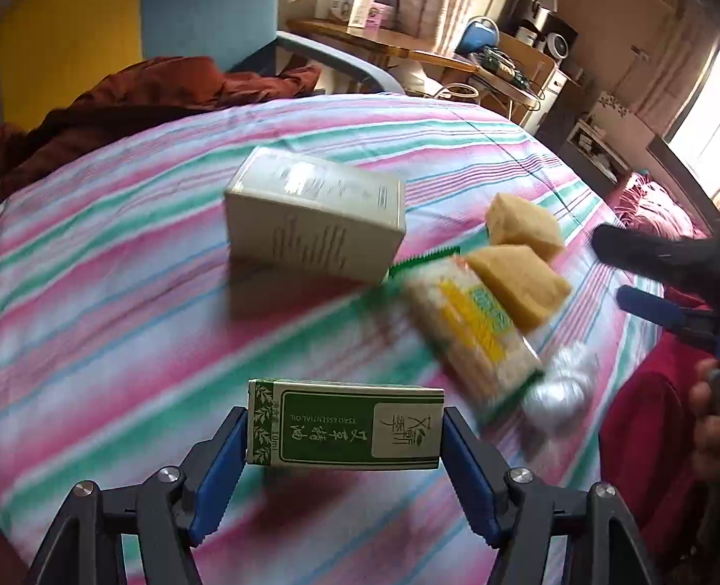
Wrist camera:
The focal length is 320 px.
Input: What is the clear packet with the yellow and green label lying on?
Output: The striped cloth
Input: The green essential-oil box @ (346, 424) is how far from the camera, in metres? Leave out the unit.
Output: 0.09
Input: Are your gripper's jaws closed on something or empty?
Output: They are closed on a small box.
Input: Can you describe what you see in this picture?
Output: My gripper is holding a small green and white box above a striped cloth, on which lie a larger pale box, two yellowish chunks, a packet and a silvery wrapped item, with a cluttered room behind.
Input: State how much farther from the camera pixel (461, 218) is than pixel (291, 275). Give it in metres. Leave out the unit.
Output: 0.08
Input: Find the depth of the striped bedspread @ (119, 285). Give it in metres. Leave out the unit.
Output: 0.15
